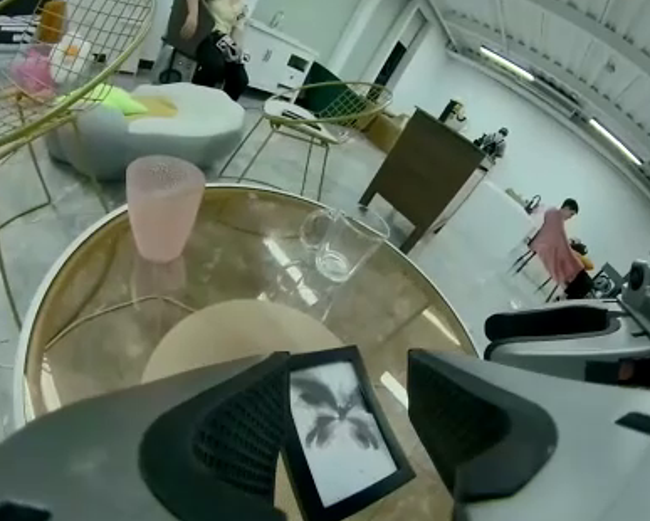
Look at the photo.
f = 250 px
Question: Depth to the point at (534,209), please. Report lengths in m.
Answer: 2.35 meters

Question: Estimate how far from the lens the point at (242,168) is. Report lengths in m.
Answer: 1.34 meters

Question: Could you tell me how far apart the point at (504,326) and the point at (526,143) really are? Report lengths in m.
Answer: 5.85 meters

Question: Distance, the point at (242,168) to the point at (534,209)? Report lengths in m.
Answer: 3.07 meters

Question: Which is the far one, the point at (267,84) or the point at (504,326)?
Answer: the point at (267,84)

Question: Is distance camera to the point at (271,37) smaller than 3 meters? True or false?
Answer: true

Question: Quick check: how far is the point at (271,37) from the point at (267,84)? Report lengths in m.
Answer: 0.51 meters

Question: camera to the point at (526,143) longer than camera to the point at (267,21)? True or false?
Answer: true

